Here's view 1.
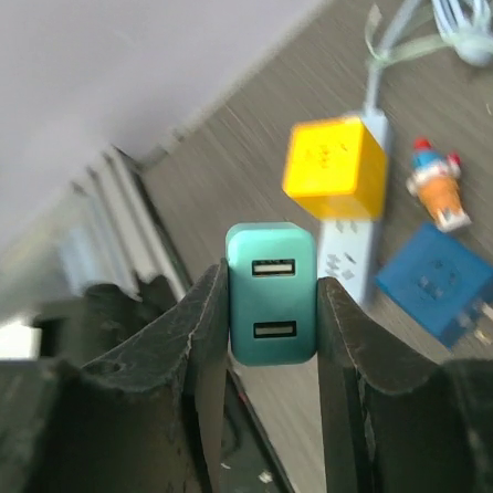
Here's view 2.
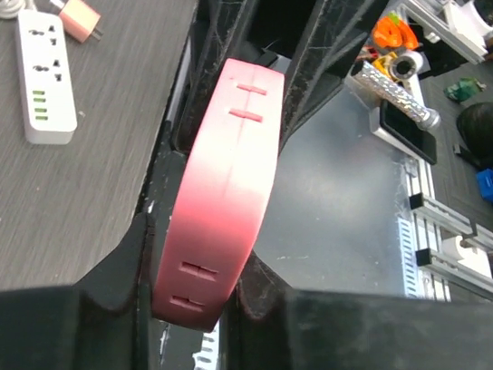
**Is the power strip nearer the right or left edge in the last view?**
Left

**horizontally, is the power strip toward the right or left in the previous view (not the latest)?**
Right

